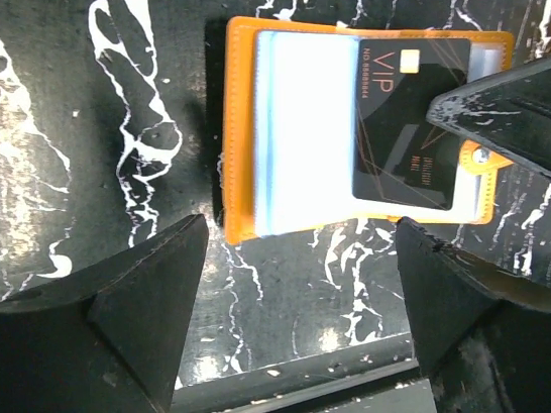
Q: What's the lateral misalignment of the thin credit card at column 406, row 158 relative to the jaws, in cm?
A: 5.5 right
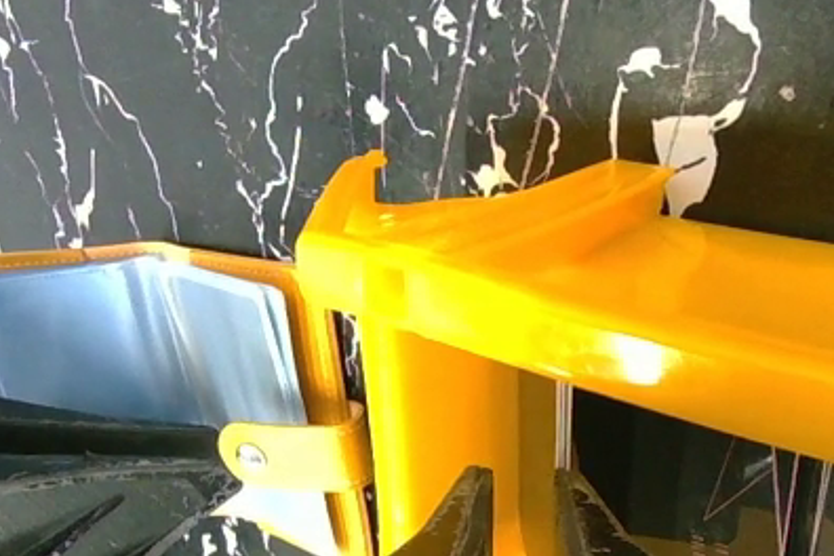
Q: What's the lateral misalignment of the card holder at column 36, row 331 relative to the jaws, in cm?
A: 16.1 left
